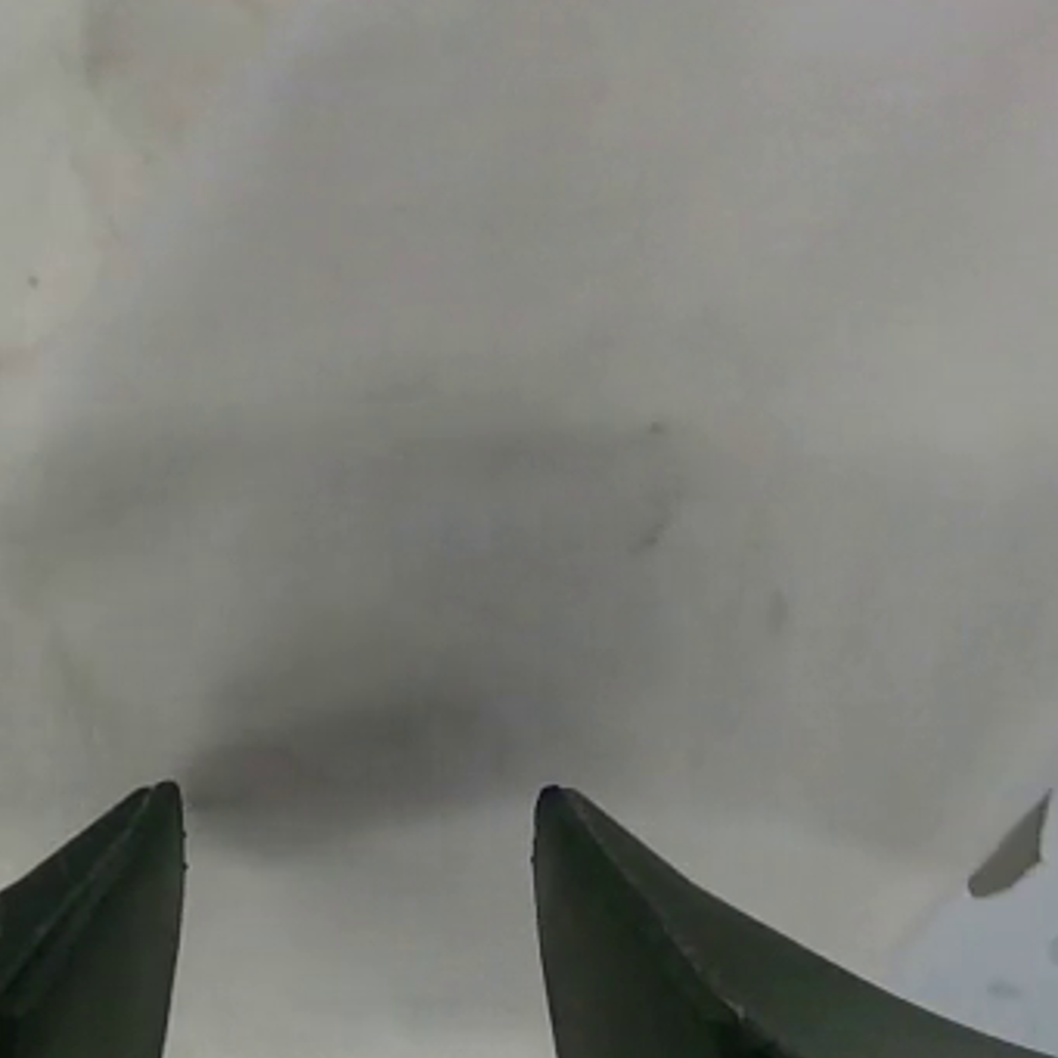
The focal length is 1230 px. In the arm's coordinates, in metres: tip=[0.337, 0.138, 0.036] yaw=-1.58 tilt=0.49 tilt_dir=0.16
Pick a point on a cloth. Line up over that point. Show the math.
Cloth: pixel (373, 373)
Going straight down, the gripper lands at: (372, 735)
Offset right in the image ≈ 0.000 m
Offset up in the image ≈ 0.050 m
Image right, in the arm's axes = (cos(yaw), sin(yaw)) = (cos(-1.58), sin(-1.58)) = (-0.009, -1.000)
Image up, in the arm's axes = (-sin(yaw), cos(yaw)) = (1.000, -0.009)
Move = offset right × image right + offset up × image up = 0.000 × (-0.009, -1.000) + 0.050 × (1.000, -0.009) = (0.050, 0.000) m
New position = tip + move = (0.337, 0.138) + (0.050, 0.000) = (0.387, 0.138) m
Distance to move = √(0.050² + 0.000²) = 0.050 m
Lined up before moving (within 0.02 m)? 0.050 ≥ 0.02, so no
